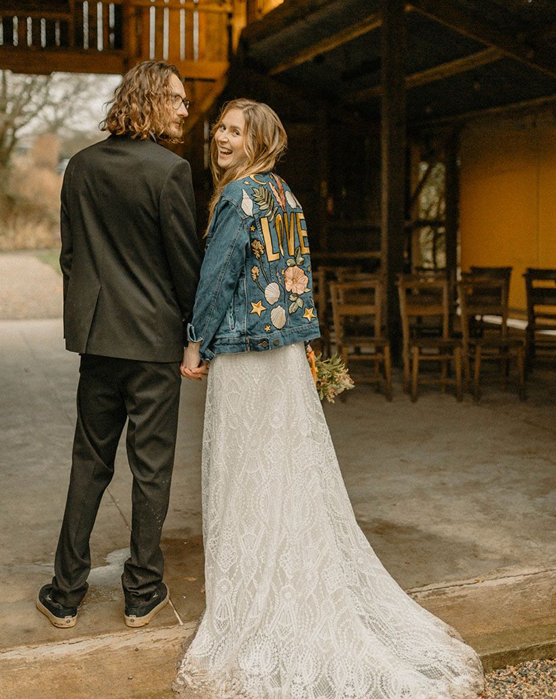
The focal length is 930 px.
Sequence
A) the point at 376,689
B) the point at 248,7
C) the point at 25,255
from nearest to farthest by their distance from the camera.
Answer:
the point at 376,689 → the point at 248,7 → the point at 25,255

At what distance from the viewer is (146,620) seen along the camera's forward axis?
3101mm

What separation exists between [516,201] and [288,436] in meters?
10.9

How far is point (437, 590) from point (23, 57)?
9.90m

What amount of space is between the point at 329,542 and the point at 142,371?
789 millimetres

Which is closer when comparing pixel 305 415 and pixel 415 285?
pixel 305 415

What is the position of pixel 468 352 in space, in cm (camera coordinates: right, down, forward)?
(158, 2, 778)

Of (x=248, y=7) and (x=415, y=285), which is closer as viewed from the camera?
(x=415, y=285)

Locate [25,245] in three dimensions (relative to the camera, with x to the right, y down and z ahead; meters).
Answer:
(-5.22, -2.15, 19.18)

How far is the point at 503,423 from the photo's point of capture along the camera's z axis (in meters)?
6.39

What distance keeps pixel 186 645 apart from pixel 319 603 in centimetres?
47

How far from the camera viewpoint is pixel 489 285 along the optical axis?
7.69 m

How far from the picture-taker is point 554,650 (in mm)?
3124

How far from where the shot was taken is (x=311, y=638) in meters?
2.76

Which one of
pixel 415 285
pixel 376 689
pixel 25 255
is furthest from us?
pixel 25 255

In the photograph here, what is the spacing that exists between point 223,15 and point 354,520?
10764 mm

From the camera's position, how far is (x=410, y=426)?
6.36 metres

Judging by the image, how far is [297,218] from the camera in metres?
2.92

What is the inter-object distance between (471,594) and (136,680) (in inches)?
51.0

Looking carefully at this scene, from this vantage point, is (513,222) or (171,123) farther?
(513,222)

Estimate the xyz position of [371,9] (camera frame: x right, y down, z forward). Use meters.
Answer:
(0.95, -3.47, 9.48)

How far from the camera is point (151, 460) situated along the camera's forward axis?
2.99m

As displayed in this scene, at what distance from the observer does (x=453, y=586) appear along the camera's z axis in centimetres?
350
